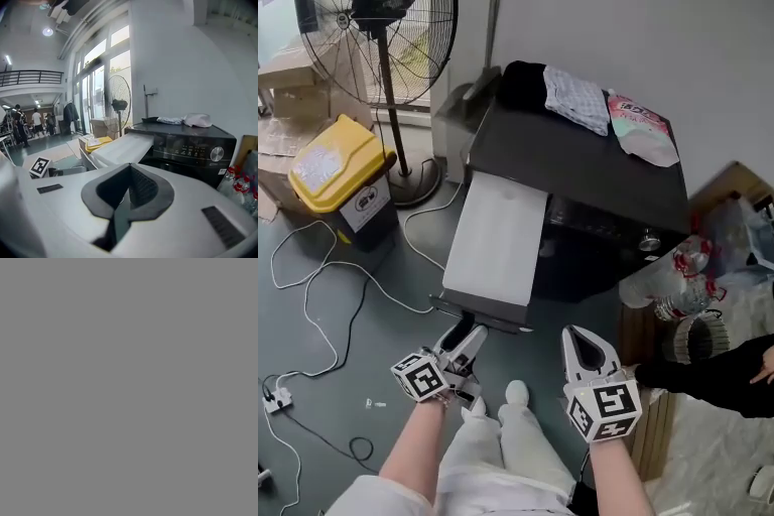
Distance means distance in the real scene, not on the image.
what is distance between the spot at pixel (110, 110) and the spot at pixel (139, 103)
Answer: 105.1 centimetres
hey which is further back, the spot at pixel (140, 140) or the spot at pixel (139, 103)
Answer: The spot at pixel (139, 103)
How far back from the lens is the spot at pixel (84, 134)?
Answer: 310.2 centimetres
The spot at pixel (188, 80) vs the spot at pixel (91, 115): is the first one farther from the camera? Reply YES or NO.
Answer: NO
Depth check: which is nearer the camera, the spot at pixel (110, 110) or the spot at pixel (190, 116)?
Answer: The spot at pixel (190, 116)
